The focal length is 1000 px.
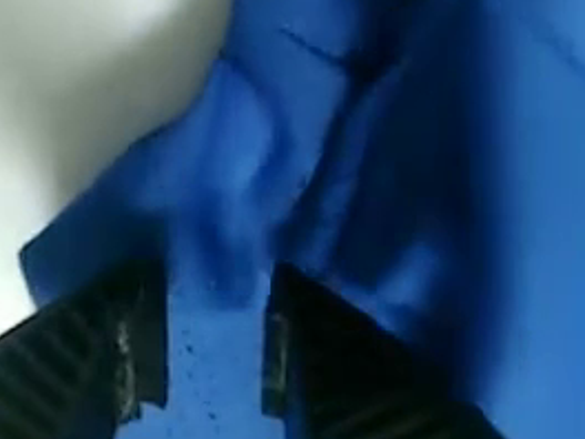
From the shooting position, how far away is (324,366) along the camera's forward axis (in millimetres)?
110

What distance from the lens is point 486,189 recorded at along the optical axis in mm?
123

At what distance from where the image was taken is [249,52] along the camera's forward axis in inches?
4.65

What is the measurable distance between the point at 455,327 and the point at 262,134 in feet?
0.115

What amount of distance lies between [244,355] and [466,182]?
1.50 inches

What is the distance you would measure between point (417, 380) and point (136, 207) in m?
0.041

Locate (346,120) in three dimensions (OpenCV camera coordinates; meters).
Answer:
(0.007, -0.012, 0.122)

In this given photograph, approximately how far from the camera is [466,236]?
0.414 feet

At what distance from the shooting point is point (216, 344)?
13.6cm

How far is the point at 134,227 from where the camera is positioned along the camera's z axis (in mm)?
127

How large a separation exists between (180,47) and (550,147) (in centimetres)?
4.5

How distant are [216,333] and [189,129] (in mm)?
29

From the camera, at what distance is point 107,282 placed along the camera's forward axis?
123 millimetres

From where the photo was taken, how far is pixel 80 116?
124 millimetres

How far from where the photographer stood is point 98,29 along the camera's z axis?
11.9 centimetres

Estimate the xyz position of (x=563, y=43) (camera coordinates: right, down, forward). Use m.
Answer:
(0.031, -0.020, 0.117)

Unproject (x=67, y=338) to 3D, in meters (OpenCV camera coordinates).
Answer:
(-0.025, 0.013, 0.113)

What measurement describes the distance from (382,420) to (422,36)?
0.142 ft
